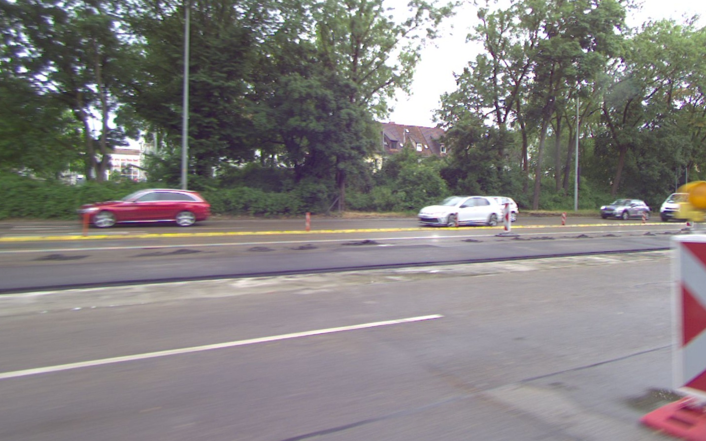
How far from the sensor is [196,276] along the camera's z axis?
28.1 feet

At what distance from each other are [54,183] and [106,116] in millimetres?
3657

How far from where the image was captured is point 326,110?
25.3 metres

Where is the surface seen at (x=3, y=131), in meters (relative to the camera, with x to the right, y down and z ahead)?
(-14.84, -3.65, 20.74)

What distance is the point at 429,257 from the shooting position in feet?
37.1

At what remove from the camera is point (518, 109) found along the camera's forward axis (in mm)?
37704

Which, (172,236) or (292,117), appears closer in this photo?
(172,236)

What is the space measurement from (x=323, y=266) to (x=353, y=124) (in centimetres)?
1891

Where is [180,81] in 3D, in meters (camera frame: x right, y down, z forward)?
(-8.62, -6.65, 24.08)

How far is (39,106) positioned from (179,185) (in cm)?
632

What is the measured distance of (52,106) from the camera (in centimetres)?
2147

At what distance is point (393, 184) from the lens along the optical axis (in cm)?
3186

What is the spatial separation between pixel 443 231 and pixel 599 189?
101 feet

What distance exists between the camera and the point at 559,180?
42938 mm

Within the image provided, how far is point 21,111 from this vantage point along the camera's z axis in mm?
19998

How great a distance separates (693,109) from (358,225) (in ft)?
168

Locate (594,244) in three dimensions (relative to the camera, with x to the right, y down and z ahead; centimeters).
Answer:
(747, 72, 1487)

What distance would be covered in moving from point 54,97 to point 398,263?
2082cm

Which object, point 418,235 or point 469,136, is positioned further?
point 469,136

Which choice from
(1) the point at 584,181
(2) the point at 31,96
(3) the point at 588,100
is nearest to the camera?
(2) the point at 31,96

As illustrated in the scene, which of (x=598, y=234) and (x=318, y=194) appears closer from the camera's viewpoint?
(x=598, y=234)

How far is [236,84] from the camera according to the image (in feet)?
79.9

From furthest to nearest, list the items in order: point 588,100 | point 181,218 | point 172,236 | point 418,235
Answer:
point 588,100, point 181,218, point 418,235, point 172,236
